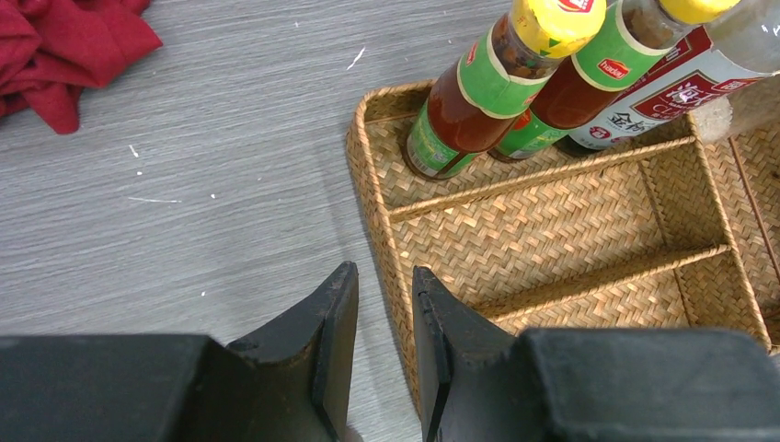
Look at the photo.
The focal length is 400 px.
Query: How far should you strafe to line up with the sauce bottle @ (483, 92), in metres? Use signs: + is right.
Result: 0.047
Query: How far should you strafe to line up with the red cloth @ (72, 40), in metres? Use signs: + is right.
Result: -0.205
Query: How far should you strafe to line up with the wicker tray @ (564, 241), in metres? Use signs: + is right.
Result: 0.150
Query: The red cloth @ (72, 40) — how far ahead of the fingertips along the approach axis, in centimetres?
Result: 17.4
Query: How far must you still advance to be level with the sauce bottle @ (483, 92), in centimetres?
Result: 8.5
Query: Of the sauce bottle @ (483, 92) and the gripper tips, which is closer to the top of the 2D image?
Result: the sauce bottle @ (483, 92)
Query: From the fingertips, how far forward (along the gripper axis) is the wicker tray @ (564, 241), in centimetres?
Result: 12.1
